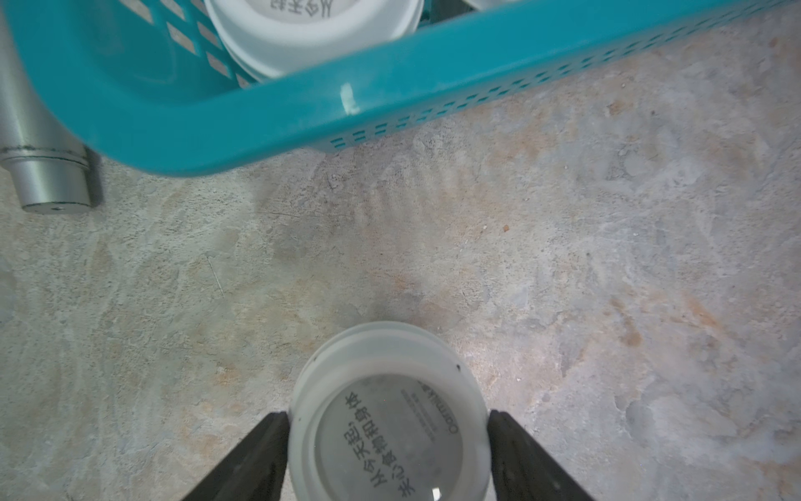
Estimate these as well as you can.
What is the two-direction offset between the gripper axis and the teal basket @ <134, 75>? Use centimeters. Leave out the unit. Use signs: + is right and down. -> -6.4, -9.5
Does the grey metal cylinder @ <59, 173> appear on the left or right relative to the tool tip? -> left
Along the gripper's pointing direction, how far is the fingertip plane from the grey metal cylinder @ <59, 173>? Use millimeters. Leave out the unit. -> 82
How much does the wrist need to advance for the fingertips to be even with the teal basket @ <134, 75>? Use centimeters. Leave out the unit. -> 2.0
